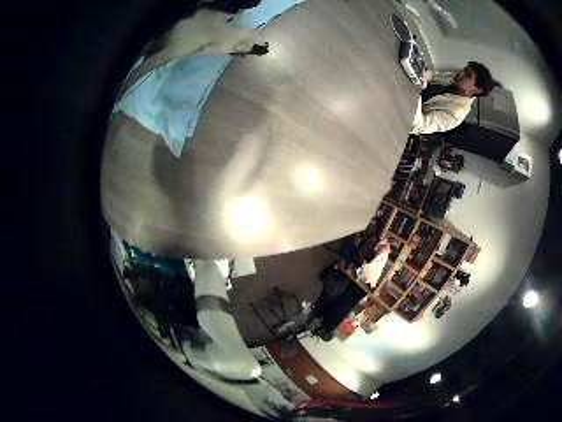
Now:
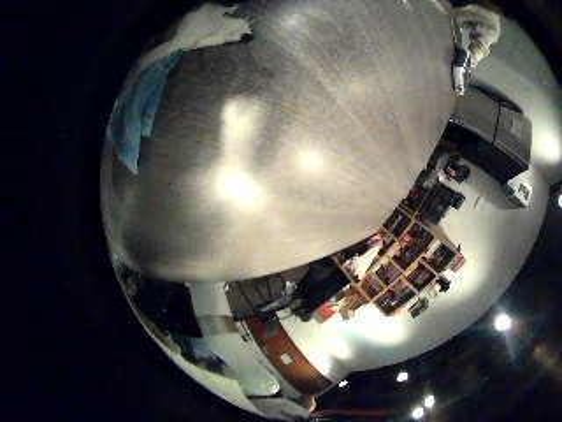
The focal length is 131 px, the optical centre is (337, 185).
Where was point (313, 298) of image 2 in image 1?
[331, 315]
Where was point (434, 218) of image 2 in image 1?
[439, 213]
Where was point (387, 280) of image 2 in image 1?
[404, 285]
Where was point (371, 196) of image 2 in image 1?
[338, 184]
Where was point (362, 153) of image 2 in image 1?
[312, 147]
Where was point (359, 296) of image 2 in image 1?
[378, 306]
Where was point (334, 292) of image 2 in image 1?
[352, 306]
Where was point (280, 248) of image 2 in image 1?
[263, 227]
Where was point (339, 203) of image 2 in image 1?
[306, 188]
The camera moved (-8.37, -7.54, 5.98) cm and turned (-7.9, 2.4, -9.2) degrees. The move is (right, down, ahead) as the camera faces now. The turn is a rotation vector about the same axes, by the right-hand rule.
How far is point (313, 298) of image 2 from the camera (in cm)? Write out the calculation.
Same point in image 1: (331, 315)
Lens distortion: too large to triangulate
Estimated depth ≈ 193.0 cm
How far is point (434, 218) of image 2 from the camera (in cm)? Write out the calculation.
Same point in image 1: (439, 213)
Lens distortion: too large to triangulate
Estimated depth ≈ 144.0 cm
